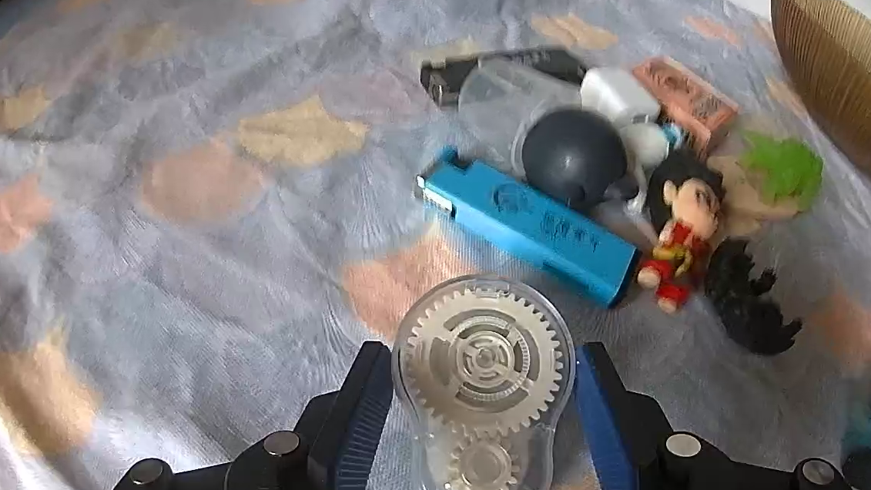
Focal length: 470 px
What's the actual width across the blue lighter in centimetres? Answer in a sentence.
The span of the blue lighter from edge to edge is 2.4 cm.
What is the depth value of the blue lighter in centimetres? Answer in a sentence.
From the lens, the blue lighter is about 15.6 cm away.
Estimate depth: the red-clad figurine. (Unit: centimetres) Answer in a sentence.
In this image, the depth of the red-clad figurine is roughly 16.1 cm.
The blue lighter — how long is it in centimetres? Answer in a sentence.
A ruler laid along the blue lighter would read about 7.8 cm.
